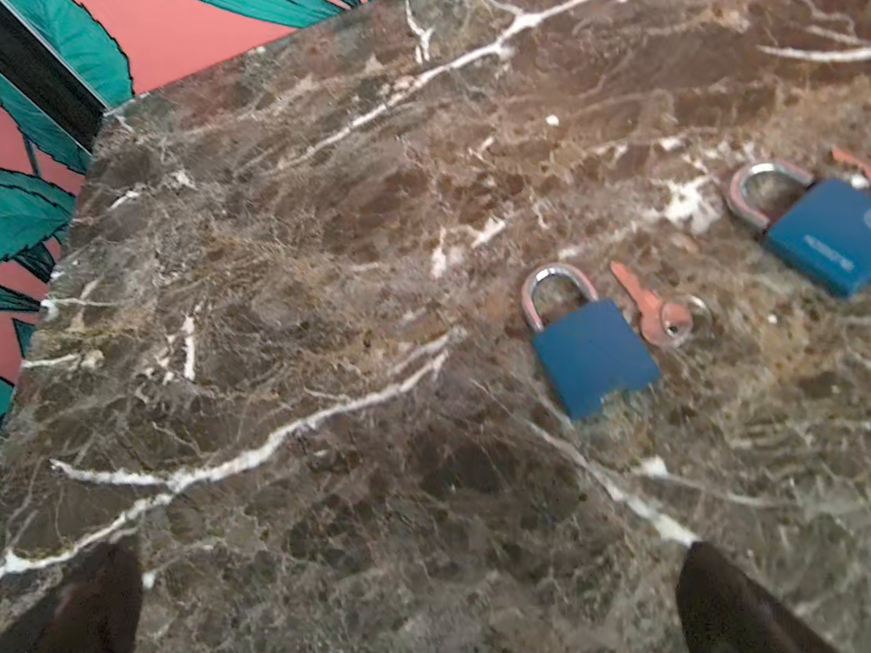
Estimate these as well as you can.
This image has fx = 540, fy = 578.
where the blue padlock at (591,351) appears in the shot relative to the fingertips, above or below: above
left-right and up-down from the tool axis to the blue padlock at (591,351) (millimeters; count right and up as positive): 75, -38
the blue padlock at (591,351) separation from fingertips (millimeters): 142
